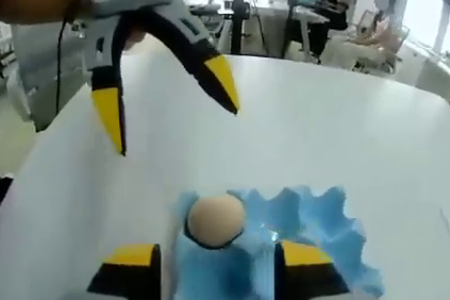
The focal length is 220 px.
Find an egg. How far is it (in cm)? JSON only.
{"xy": [215, 220], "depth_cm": 13.9}
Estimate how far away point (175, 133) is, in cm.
27.5
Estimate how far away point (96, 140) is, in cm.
25.5
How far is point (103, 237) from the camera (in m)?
0.162
